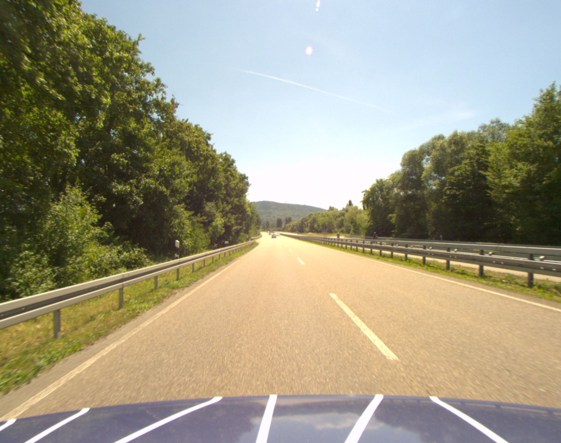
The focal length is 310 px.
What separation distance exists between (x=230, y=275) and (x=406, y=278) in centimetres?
667

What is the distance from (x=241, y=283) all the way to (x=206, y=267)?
17.7 ft

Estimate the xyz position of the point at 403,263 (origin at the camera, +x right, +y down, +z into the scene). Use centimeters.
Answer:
(623, 220, 1605)

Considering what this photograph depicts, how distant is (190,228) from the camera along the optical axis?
21861mm

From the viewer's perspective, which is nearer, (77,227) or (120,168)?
(77,227)

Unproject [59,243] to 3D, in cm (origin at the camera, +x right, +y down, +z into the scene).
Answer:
(-624, 63, 862)

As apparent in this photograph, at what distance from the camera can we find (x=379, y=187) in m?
71.5

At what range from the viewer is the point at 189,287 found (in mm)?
9682

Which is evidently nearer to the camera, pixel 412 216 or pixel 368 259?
pixel 368 259

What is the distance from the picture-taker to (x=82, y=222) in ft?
30.7

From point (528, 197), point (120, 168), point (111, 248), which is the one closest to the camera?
point (111, 248)

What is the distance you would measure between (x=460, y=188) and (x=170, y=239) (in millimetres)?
34592

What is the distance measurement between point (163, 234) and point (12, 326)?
1274 centimetres

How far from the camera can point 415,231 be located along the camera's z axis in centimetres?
4942

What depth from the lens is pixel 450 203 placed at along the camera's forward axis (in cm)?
4188

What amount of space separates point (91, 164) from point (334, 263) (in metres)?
12.3

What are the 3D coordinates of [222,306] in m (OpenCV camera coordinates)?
(-1.39, 2.01, 7.25)

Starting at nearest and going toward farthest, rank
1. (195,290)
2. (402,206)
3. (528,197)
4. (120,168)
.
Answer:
(195,290), (120,168), (528,197), (402,206)

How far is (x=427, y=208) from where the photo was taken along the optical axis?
171ft

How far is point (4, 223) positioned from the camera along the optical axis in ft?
26.2

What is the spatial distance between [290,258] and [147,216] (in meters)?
9.99

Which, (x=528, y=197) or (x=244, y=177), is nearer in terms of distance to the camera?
(x=528, y=197)

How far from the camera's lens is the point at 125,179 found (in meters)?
13.8
